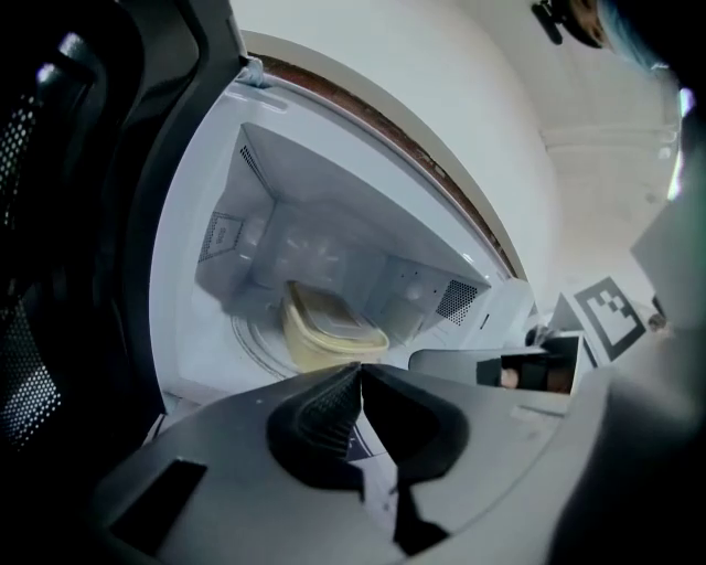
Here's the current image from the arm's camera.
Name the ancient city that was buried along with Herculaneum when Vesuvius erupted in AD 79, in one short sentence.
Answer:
The city was Pompeii.
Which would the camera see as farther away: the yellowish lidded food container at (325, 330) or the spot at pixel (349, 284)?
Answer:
spot at pixel (349, 284)
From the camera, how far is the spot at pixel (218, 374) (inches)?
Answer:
4.1
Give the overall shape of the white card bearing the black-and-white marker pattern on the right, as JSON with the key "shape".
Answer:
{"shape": "square"}
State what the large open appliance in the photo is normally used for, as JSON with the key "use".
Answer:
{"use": "heating food"}
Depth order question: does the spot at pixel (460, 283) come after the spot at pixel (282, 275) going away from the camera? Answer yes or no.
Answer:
No.
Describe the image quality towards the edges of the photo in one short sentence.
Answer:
The edges are dark in places and curved by wide-angle distortion.
